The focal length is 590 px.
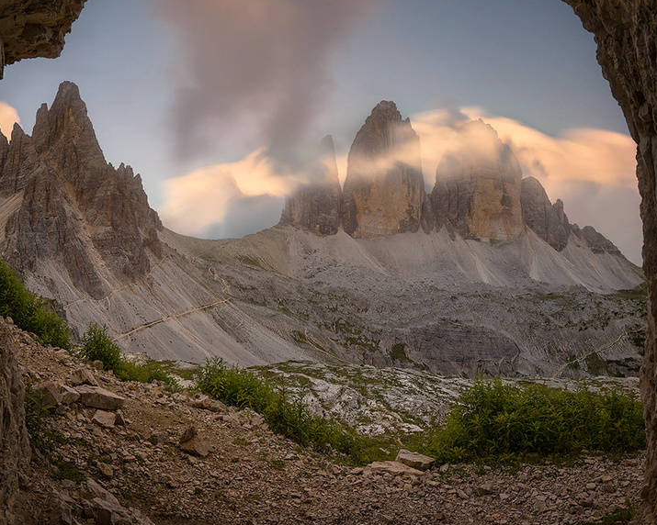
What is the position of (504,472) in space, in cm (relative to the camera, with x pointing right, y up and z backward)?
(320, -386, -1205)

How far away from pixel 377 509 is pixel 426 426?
706 centimetres

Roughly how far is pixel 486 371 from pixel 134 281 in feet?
100

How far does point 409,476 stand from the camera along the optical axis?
12117mm

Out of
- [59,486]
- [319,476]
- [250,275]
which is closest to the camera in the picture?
[59,486]

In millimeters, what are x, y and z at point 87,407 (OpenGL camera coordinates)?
(-4479, -2644, -10834)

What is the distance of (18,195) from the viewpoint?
4571 cm

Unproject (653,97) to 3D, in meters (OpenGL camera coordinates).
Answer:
(3.19, 1.66, -6.11)

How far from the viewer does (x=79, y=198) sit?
44.6 metres

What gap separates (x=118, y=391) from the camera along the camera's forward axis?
1268 cm

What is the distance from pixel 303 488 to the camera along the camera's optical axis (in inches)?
446

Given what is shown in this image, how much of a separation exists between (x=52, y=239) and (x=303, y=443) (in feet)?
101

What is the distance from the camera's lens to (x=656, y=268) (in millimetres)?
6599

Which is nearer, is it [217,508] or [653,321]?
[653,321]

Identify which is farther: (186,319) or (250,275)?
(250,275)

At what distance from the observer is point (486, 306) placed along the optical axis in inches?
2741

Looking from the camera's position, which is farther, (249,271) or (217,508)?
(249,271)

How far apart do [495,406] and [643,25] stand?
9552 mm

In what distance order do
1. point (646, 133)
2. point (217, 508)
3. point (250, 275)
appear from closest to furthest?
point (646, 133) < point (217, 508) < point (250, 275)

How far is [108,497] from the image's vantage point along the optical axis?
27.3ft

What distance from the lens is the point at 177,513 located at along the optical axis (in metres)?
9.17

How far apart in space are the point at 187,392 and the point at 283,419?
96.3 inches

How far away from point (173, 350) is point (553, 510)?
29.3 metres
